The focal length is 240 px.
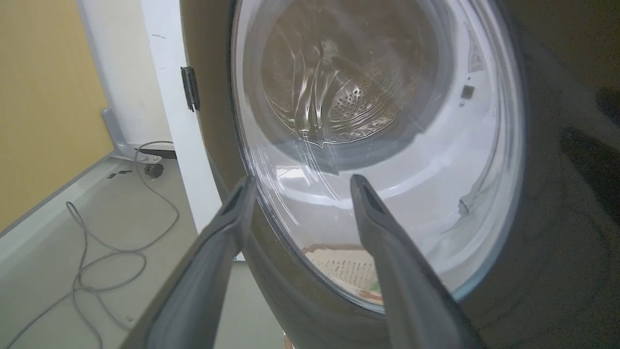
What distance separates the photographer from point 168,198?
848mm

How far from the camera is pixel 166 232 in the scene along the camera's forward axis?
719mm

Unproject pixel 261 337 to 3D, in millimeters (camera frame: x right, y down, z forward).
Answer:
(-94, 355, 491)

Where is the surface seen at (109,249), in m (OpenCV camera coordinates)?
(-0.560, 0.231, 0.658)

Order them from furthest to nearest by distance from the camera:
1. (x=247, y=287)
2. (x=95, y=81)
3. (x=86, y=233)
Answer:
(x=95, y=81), (x=86, y=233), (x=247, y=287)

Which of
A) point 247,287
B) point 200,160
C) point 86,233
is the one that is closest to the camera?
point 200,160

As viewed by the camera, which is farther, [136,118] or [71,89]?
[136,118]

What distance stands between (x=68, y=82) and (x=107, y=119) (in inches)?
6.99

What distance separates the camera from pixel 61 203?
2.514 feet

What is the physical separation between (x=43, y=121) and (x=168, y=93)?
2.099ft

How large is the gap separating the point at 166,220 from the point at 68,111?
1.583ft

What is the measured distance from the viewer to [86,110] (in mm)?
800

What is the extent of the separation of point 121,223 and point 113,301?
280mm

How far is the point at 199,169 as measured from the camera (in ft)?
1.497

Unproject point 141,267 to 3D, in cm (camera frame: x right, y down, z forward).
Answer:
(-43.7, 26.2, 61.5)

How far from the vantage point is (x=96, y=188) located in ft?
2.896

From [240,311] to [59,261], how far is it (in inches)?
21.14

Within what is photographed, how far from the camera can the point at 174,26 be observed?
12.69 inches

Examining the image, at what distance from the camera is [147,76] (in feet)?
2.802

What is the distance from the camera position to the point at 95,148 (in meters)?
0.851

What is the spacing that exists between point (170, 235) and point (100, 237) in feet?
0.682

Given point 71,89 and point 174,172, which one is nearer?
point 71,89
